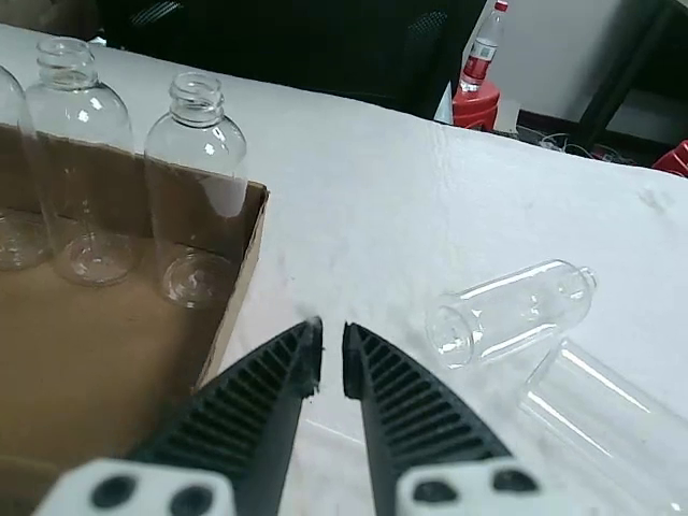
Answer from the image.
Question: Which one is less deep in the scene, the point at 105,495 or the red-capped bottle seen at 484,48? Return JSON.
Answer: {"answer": "point at 105,495"}

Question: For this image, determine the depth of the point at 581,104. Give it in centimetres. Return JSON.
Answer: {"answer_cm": 223.2}

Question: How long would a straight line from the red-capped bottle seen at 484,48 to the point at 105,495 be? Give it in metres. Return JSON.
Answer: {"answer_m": 1.507}

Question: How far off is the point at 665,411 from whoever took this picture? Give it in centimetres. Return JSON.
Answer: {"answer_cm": 26.5}

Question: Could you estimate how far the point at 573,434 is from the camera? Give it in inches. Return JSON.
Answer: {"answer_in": 9.6}

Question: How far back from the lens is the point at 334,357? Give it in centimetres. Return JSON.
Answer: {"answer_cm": 24.8}

